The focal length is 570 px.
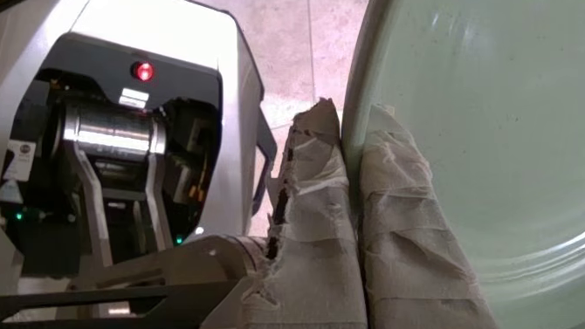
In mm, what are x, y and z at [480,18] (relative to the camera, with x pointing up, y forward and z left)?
(38, 144, -48)

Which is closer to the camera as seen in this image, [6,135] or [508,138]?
[508,138]

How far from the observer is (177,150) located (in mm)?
929

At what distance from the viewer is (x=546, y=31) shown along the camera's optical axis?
0.515 feet

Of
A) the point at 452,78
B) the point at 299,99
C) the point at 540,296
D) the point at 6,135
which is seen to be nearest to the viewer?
the point at 452,78

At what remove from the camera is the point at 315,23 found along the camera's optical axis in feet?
3.940

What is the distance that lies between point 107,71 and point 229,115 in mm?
199

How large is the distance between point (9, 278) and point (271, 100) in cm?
61.0

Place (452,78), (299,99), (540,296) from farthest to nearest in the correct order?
(299,99) > (540,296) > (452,78)

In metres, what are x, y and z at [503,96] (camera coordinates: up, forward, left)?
(0.020, 0.163, -0.061)

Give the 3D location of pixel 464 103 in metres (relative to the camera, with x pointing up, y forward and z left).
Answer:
(0.017, 0.158, -0.048)

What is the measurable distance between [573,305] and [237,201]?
0.737m

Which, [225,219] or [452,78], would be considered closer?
[452,78]

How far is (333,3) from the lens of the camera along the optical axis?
3.956 feet

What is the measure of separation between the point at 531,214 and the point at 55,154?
0.762 m

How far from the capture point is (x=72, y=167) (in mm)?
813

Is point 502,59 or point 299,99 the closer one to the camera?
point 502,59

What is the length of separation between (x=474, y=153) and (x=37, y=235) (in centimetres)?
79.9

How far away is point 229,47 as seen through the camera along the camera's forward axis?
2.852 feet

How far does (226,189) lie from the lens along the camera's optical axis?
0.905 m

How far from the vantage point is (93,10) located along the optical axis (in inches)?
29.44

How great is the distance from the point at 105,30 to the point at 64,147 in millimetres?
187

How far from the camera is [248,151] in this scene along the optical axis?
932 millimetres
